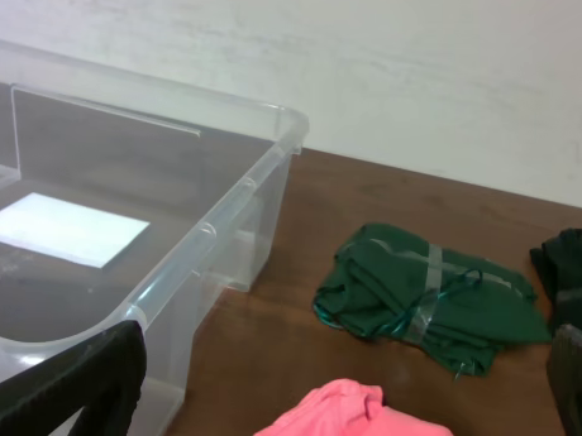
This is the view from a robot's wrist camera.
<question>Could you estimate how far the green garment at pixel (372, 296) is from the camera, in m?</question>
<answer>0.315 metres.</answer>
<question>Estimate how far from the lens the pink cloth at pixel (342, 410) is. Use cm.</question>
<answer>23.2 centimetres.</answer>
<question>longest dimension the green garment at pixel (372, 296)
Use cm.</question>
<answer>16.5 centimetres.</answer>
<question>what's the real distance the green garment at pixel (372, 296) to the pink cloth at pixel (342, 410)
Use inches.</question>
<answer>3.8 inches.</answer>
